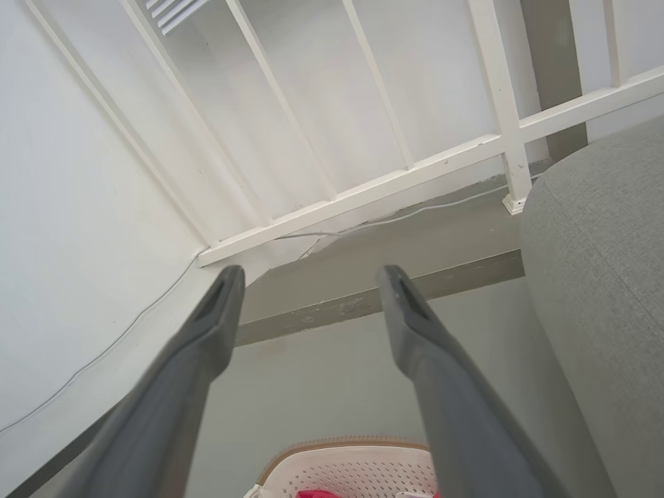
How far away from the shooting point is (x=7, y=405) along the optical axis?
0.751m

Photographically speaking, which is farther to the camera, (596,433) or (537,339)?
(537,339)

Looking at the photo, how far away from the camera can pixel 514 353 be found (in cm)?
58.5

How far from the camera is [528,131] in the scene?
2.210 feet

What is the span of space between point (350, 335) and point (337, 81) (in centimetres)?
64.0

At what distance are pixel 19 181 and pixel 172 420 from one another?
93.1cm

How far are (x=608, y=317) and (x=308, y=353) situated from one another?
61.8 centimetres

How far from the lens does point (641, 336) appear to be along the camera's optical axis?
0.790 feet

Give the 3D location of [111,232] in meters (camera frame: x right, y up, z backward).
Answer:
(-0.558, 0.043, -0.806)

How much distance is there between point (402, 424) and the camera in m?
0.570

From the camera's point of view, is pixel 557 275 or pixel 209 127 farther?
pixel 209 127

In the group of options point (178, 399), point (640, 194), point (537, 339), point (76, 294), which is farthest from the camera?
point (76, 294)

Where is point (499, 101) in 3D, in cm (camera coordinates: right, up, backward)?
(31.2, 27.7, -65.6)

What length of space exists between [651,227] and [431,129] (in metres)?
0.713

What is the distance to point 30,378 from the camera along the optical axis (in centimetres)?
76.8

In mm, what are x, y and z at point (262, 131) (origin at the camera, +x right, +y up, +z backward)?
(-202, 344, -970)

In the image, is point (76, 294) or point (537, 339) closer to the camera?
point (537, 339)

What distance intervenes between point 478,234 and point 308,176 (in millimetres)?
508

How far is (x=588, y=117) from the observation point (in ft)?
2.119

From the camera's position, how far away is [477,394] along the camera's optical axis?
0.065 metres

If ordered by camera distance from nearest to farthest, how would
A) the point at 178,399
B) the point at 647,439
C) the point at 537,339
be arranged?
the point at 178,399 → the point at 647,439 → the point at 537,339

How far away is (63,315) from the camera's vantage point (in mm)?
783

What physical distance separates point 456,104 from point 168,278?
89.0 centimetres
